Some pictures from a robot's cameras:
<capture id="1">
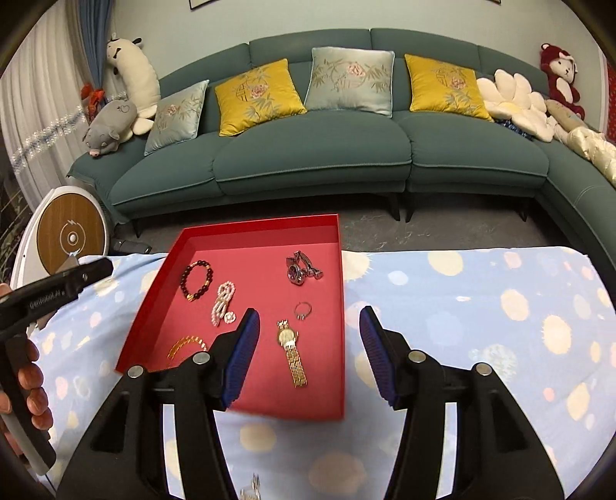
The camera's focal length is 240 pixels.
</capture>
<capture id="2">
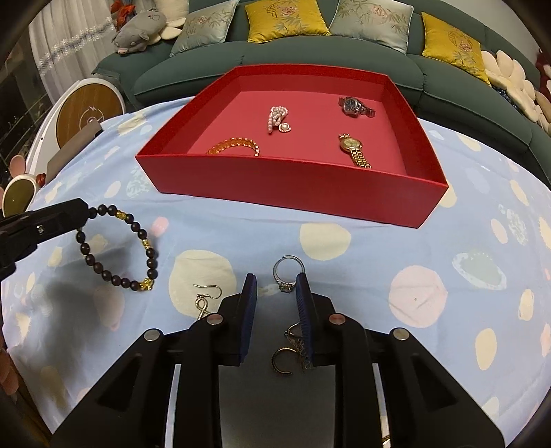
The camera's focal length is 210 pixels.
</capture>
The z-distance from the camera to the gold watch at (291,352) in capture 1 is 222 mm.
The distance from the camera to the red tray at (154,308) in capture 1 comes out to 253 mm.
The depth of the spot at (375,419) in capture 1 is 164 mm.
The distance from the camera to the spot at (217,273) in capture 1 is 324 mm.
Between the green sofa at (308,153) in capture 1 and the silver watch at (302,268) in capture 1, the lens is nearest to the silver watch.
